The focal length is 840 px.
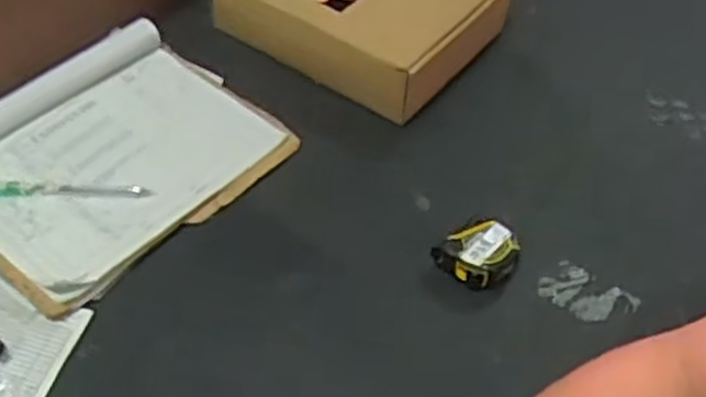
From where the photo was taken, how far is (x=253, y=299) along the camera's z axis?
70.5cm

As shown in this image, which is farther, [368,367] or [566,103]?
[566,103]

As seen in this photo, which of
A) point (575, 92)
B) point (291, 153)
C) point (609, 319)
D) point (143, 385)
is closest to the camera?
point (143, 385)

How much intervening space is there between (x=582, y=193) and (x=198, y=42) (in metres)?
0.434

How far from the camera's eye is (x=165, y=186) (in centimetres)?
78.2

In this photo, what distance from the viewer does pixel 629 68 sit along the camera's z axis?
35.87 inches

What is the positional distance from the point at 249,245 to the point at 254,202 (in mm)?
54

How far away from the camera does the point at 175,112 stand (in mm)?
836

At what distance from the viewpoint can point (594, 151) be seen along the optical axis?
0.848 meters

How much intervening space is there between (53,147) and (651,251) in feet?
1.876

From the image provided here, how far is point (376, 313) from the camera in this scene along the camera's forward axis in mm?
713

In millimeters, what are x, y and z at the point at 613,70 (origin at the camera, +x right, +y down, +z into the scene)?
(280, -137, 916)

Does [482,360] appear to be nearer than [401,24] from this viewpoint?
Yes

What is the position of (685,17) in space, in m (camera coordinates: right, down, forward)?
(0.372, -0.203, 0.954)

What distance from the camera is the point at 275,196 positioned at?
789 millimetres

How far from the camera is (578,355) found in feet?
2.271

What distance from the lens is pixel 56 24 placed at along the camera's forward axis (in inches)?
32.94

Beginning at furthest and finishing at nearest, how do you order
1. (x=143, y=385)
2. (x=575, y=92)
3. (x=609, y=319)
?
(x=575, y=92)
(x=609, y=319)
(x=143, y=385)

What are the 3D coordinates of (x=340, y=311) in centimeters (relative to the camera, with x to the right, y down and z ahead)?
(-1.0, 9.6, 71.2)

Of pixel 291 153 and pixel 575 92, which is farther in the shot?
pixel 575 92

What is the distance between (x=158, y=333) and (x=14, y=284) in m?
0.143

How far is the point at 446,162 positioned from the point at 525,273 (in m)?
0.148

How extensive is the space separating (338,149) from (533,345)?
275mm
